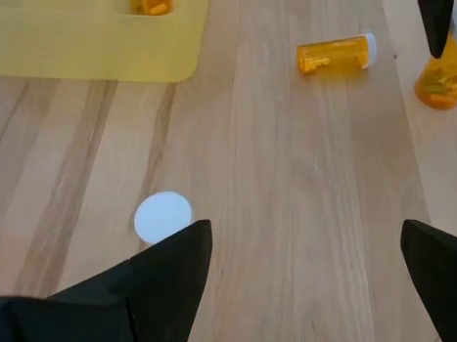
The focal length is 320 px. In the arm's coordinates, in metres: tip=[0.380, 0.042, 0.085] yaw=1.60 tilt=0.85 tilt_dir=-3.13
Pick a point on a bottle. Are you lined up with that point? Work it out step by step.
Bottle: at (348, 53)
Where the gripper would land, going straight down: (290, 281)
Offset right in the picture ≈ 0.050 m
Offset up in the picture ≈ 0.177 m
Picture right, in the arm's axes = (cos(yaw), sin(yaw)) = (cos(1.60), sin(1.60)) = (-0.029, 1.000)
Picture up, in the arm's axes = (-sin(yaw), cos(yaw)) = (-1.000, -0.029)
Move = offset right × picture right + offset up × picture up = 0.050 × (-0.029, 1.000) + 0.177 × (-1.000, -0.029) = (-0.178, 0.045) m
New position = tip + move = (0.380, 0.042) + (-0.178, 0.045) = (0.202, 0.087) m
Distance to move = √((-0.178)² + 0.045²) = 0.184 m
Lined up (within 0.02 m)? 0.184 ≥ 0.02, so no
